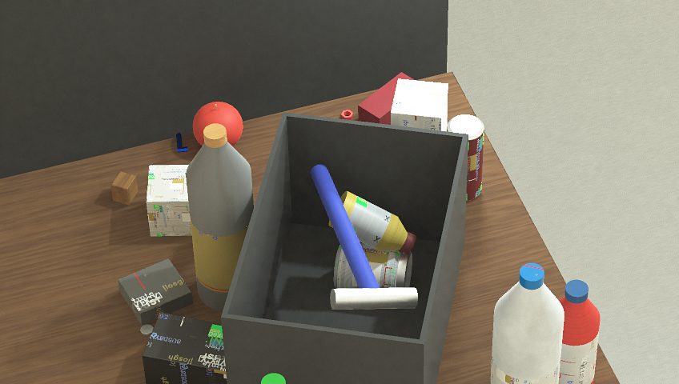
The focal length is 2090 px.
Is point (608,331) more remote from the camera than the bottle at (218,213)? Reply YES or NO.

YES.

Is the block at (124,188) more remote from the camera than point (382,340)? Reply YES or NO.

YES.

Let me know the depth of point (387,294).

Approximately 8.8 feet.

